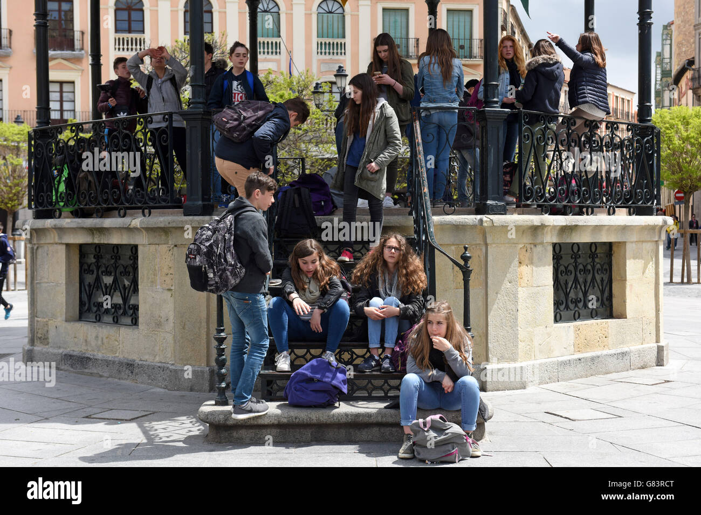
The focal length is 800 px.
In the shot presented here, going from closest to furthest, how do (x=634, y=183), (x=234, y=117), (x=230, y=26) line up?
(x=234, y=117) < (x=634, y=183) < (x=230, y=26)

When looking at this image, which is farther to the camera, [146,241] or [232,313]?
[146,241]

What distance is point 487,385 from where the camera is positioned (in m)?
8.13

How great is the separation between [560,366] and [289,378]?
11.3 feet

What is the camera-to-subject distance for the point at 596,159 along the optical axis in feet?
30.4

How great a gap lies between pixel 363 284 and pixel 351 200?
4.18 ft

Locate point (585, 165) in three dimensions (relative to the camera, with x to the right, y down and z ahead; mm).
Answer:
(2673, -1050, 9141)

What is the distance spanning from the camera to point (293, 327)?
6969 millimetres

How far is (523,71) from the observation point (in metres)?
9.48

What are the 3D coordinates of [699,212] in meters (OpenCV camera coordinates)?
(24.31, -3.13, 56.03)

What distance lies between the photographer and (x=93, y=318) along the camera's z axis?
9.76 meters

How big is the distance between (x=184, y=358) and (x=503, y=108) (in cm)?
468

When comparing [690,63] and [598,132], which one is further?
[690,63]

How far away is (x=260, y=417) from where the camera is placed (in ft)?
20.0

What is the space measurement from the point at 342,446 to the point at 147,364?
3.37 metres

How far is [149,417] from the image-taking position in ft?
23.2

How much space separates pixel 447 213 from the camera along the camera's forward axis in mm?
8461

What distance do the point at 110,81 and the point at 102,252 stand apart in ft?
8.13

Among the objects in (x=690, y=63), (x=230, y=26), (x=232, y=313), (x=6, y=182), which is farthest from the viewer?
(x=690, y=63)

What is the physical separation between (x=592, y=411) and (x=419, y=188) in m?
2.62

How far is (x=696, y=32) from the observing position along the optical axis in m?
59.3

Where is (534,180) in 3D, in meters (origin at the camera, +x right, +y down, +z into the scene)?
(2.02, -0.85, 8.82)
